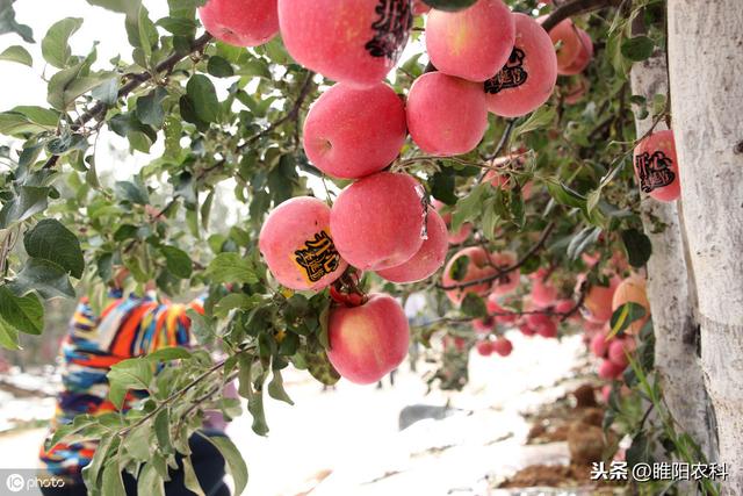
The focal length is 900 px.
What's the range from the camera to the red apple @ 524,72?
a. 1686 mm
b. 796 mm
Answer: b.
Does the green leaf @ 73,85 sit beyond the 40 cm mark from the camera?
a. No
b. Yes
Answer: b.
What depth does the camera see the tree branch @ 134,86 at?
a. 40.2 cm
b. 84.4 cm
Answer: b.
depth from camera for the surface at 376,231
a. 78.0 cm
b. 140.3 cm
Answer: a.
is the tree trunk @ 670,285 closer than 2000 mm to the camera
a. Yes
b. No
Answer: a.
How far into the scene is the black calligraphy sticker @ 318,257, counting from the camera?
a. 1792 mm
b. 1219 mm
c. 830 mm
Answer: c.
